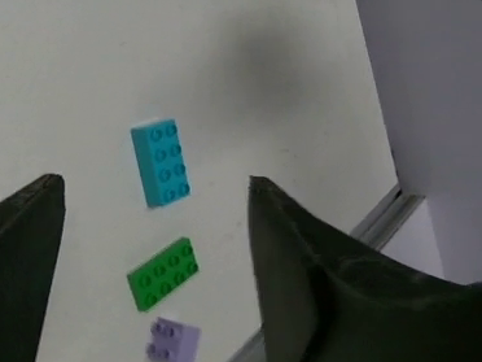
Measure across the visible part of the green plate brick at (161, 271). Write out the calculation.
Actual size ≈ 3.2 cm
Opposite edges: (152, 258), (174, 289)
Apparent size = √((174 − 152)² + (289 − 258)²) = 38 px
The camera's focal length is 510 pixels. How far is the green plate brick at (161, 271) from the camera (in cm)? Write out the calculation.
Distance from the camera = focal length × actual size / apparent size = 510 × 3.2 / 38 = 42.9 cm
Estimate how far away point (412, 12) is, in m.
0.656
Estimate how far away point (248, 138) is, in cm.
49.6
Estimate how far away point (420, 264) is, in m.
0.736
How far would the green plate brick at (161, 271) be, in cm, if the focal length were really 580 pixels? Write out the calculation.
Distance from the camera = focal length × actual size / apparent size = 580 × 3.2 / 38 = 48.8 cm
